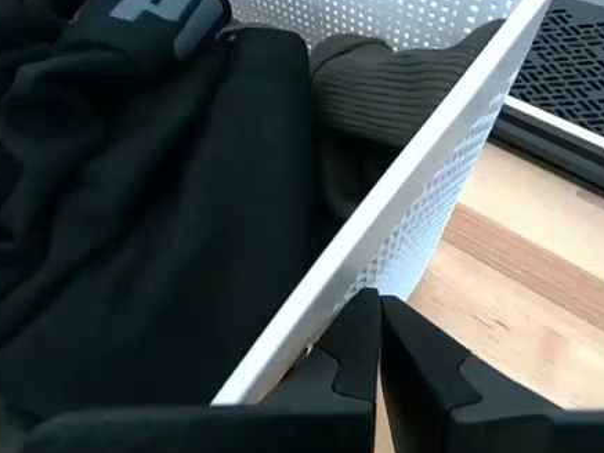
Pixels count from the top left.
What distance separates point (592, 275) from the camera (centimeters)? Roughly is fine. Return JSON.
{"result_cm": 26}

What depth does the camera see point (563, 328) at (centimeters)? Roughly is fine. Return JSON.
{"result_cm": 25}

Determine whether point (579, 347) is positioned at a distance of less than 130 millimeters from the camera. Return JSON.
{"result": false}

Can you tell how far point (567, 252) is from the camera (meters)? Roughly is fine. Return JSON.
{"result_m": 0.27}

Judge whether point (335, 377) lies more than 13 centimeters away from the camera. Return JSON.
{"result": false}

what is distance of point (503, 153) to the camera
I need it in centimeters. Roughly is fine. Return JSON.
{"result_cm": 30}

